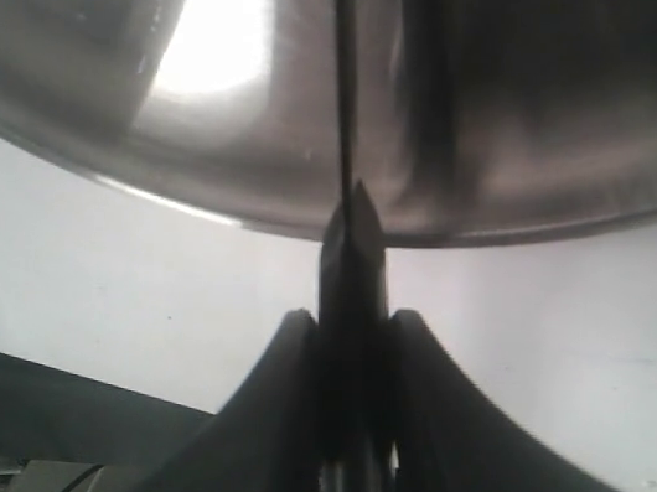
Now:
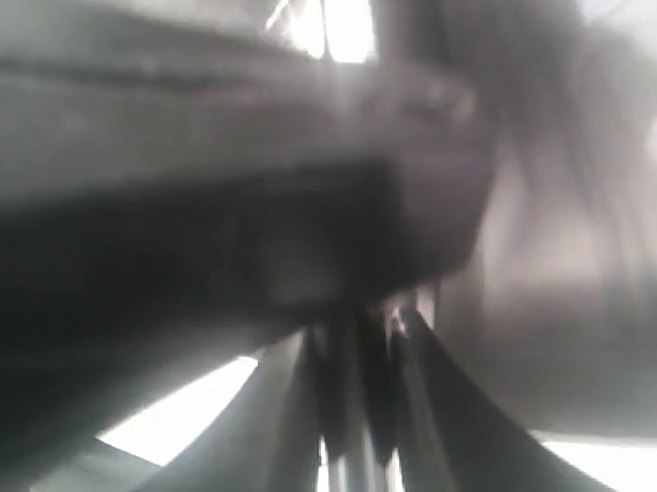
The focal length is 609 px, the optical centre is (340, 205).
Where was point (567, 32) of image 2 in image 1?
out of view
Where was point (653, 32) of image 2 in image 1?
out of view
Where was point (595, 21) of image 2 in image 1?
out of view
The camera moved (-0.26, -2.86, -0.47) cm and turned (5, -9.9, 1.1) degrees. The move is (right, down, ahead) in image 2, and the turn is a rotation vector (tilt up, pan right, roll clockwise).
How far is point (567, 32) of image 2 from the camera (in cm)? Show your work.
Match in image 1: out of view, so can't triangulate
Depth by eye ≈ 8.5 cm
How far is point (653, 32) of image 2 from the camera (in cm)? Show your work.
Match in image 1: out of view, so can't triangulate
Depth by eye ≈ 8.1 cm
